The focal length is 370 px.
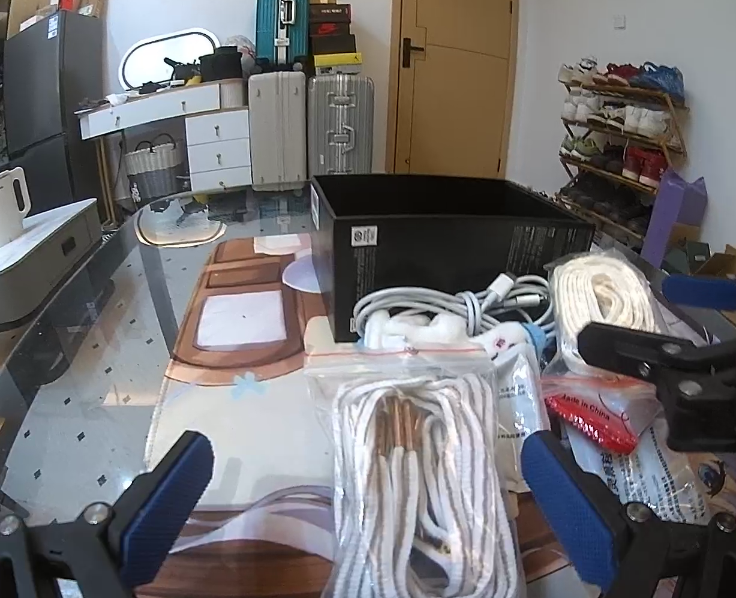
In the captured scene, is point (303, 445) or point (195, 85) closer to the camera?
point (303, 445)

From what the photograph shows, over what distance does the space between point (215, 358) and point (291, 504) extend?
10.2 cm

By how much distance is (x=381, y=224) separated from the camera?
0.611 feet

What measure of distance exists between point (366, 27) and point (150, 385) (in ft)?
8.25

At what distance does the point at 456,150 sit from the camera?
2484mm

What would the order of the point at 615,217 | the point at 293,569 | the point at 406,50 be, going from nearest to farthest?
the point at 293,569, the point at 615,217, the point at 406,50

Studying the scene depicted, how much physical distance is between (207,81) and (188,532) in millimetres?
2070

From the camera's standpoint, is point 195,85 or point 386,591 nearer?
point 386,591

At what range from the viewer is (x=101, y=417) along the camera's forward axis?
0.502ft

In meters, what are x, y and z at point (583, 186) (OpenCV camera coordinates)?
(1.131, -0.611, 1.642)

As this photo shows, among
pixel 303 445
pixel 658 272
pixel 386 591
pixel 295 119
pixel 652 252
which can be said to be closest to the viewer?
pixel 386 591

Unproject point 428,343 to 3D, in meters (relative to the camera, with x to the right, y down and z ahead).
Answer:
(0.027, 0.020, 0.163)

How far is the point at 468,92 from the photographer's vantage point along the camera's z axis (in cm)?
226.0

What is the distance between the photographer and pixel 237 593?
87 mm

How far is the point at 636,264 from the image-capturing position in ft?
1.25

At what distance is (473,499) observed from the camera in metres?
0.10

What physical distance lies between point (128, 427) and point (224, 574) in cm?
9.4

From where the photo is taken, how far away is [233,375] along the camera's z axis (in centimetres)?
18.4

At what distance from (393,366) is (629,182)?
168.4 centimetres

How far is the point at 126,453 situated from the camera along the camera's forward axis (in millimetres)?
133

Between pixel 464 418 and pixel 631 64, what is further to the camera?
pixel 631 64

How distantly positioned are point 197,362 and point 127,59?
251.2 centimetres

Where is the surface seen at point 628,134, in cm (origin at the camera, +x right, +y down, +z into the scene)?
(111.9, -74.2, 118.6)
